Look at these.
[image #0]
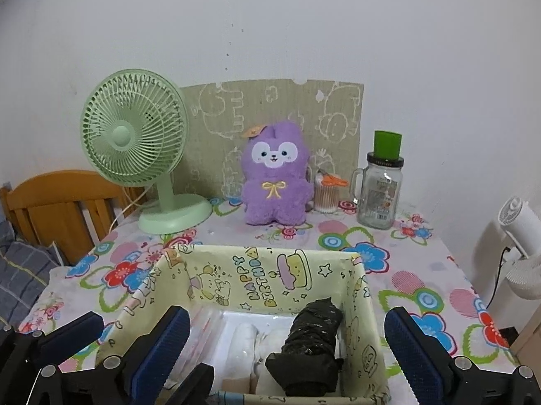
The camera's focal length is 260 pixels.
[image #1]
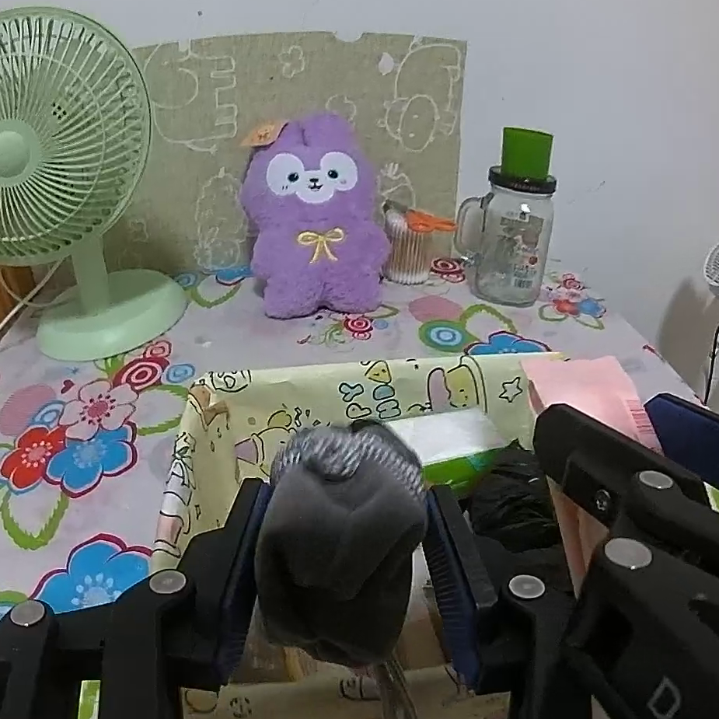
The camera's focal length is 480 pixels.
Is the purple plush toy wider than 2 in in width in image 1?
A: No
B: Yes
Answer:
B: Yes
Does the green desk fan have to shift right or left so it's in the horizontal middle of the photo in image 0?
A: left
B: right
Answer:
B: right
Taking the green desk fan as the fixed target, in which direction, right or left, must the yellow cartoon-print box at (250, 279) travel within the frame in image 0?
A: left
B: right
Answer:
A: left
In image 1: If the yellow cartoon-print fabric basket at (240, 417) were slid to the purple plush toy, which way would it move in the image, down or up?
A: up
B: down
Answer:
A: up
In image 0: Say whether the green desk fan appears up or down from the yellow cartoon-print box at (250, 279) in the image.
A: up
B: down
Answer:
A: up
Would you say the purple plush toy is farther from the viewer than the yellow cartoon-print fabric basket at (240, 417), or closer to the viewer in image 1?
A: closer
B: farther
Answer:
B: farther
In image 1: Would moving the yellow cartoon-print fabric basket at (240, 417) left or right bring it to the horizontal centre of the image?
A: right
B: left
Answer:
A: right
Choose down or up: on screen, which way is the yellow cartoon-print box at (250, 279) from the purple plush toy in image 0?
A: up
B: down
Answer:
B: down
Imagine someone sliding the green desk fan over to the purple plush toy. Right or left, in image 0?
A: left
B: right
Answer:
B: right
